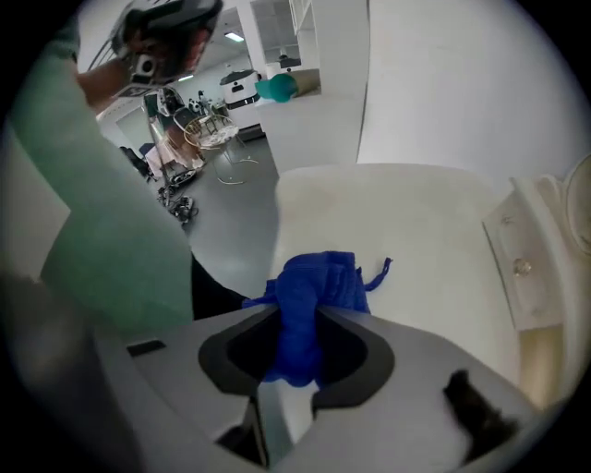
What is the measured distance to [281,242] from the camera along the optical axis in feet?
0.507

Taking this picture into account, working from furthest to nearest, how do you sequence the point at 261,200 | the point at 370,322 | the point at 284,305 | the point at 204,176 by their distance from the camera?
1. the point at 204,176
2. the point at 261,200
3. the point at 284,305
4. the point at 370,322

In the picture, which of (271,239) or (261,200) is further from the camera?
(261,200)

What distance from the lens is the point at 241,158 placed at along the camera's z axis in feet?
5.569

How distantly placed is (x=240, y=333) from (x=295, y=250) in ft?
0.318

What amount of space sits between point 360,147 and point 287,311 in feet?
3.482

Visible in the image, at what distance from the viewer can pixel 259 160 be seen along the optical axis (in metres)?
1.594

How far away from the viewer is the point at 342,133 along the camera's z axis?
72.6 centimetres

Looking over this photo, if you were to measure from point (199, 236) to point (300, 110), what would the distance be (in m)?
1.355

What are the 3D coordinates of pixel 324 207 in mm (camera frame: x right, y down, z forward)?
(33, -36, 169)

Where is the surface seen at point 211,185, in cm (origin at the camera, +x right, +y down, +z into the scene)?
(-108.5, -64.9, 154.2)

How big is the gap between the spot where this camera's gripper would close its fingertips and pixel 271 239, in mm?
989

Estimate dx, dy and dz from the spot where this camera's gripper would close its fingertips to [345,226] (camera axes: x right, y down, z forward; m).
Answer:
(0.061, -0.064, 0.046)

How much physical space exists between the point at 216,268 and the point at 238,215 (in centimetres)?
51.3

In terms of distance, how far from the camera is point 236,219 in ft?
4.018

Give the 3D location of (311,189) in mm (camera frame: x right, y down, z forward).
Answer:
(19, -65, 187)

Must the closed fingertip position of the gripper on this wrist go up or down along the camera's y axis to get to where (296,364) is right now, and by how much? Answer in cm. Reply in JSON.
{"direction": "down", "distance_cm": 4.0}

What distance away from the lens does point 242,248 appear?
1.083 m

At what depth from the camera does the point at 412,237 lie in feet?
0.439

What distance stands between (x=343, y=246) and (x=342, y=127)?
35.18 inches

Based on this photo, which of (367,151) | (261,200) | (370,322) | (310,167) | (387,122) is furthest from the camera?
(261,200)

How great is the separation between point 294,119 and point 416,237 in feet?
2.781

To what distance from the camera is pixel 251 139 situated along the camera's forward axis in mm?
1877

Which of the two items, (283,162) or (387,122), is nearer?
(387,122)

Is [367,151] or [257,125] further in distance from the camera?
[257,125]

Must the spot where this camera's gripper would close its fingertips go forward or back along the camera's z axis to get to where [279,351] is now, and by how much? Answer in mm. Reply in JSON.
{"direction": "back", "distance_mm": 20}

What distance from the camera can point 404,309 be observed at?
103mm
